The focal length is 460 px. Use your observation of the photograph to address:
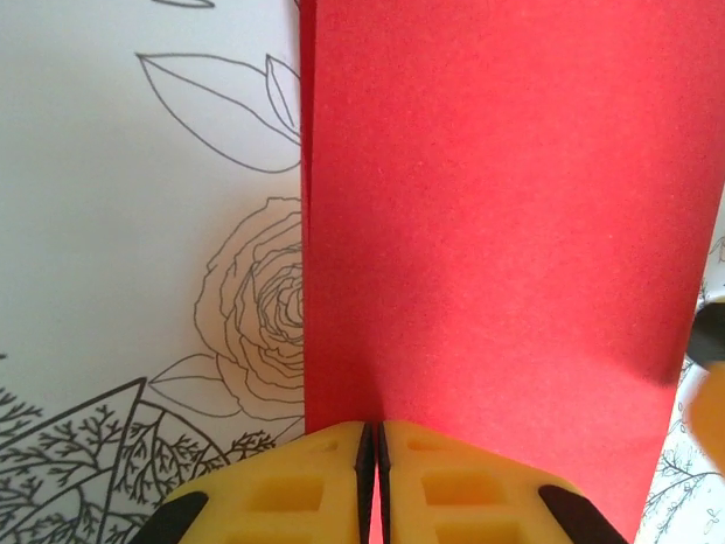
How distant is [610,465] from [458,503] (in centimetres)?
9.2

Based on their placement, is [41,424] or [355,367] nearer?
[41,424]

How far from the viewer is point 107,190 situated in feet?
0.200

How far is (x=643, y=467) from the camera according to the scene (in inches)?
5.75

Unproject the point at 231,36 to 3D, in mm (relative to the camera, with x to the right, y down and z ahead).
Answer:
(-19, -34, 64)

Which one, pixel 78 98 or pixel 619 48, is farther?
pixel 619 48

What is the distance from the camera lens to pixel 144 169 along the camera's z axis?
0.063m

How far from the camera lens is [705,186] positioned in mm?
124

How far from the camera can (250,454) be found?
0.081 m

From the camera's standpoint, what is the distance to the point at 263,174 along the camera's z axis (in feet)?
0.233

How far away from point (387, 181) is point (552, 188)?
0.137 ft

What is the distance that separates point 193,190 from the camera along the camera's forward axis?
2.62 inches

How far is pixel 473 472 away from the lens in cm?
6.9

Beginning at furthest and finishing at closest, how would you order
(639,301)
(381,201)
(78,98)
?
1. (639,301)
2. (381,201)
3. (78,98)

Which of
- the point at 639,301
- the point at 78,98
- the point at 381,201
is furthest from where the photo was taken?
the point at 639,301

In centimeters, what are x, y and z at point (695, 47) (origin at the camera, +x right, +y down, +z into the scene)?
(7.9, -5.3, 10.7)

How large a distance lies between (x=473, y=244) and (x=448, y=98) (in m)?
0.029

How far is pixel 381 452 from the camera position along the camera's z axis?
0.075 meters

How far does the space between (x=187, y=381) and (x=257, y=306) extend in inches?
0.63

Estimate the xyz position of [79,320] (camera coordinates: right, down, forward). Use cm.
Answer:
(-3.9, 0.7, 6.3)

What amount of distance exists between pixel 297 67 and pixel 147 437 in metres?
0.062

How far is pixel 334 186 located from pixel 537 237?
50 mm

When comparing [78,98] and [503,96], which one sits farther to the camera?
[503,96]
